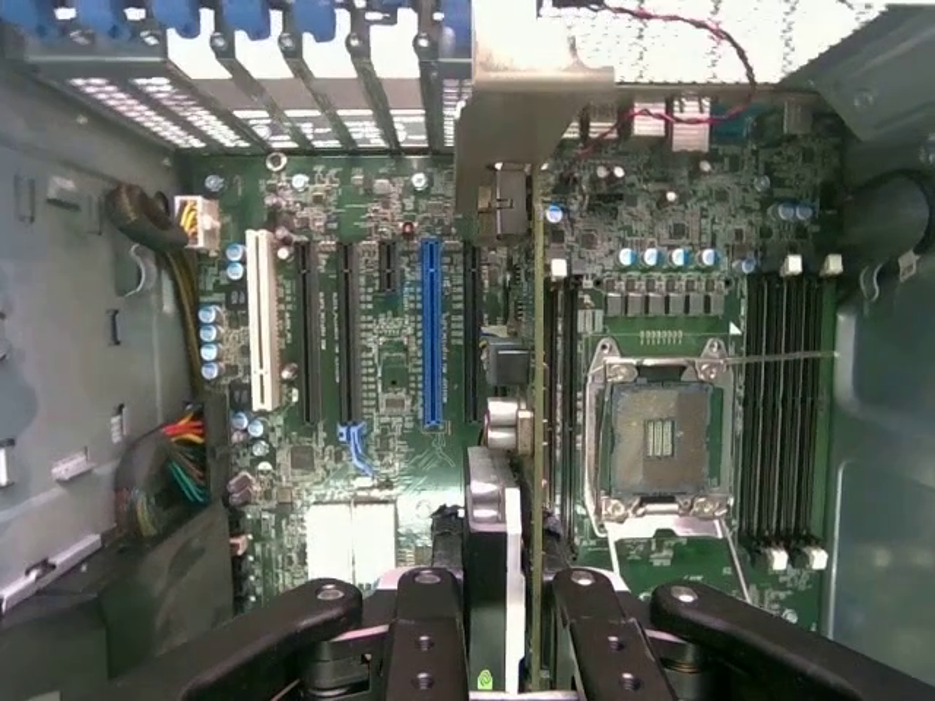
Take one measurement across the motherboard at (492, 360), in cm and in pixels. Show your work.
Physical size ~ 31.4 cm
Endpoints: (202, 354), (828, 368)
Size in the image = sqrt((828 - 202)**2 + (368 - 354)**2) = 626 px
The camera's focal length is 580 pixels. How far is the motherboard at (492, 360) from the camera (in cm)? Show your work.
Distance from the camera = focal length * physical size / size in the image = 580 * 31.4 / 626 = 29.1 cm
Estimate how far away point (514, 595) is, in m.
0.117
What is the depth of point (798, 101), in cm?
25.5
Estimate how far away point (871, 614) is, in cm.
27.0
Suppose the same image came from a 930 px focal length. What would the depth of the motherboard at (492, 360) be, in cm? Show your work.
Distance from the camera = focal length * physical size / size in the image = 930 * 31.4 / 626 = 46.6 cm
